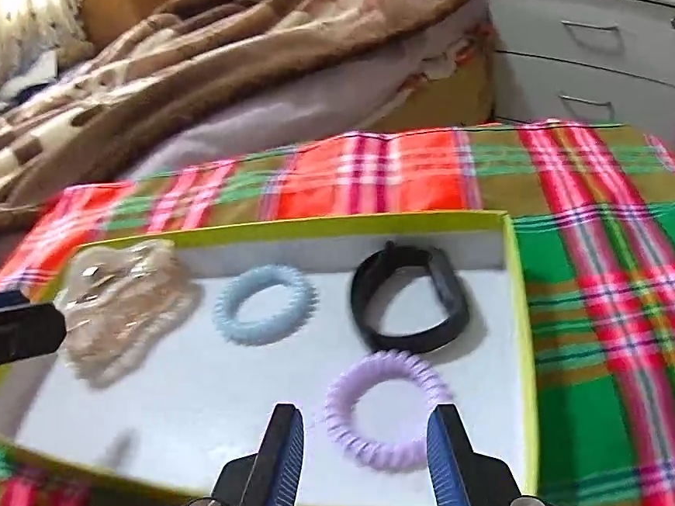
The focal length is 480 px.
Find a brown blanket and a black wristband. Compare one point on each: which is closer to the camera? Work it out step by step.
Brown blanket: at (108, 109), depth ~ 54.1 cm
Black wristband: at (379, 267), depth ~ 23.8 cm
Depths: 23.8 < 54.1
Closer to the camera: black wristband
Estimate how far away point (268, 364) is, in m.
0.223
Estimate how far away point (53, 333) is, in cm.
15.1
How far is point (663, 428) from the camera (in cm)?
16.2
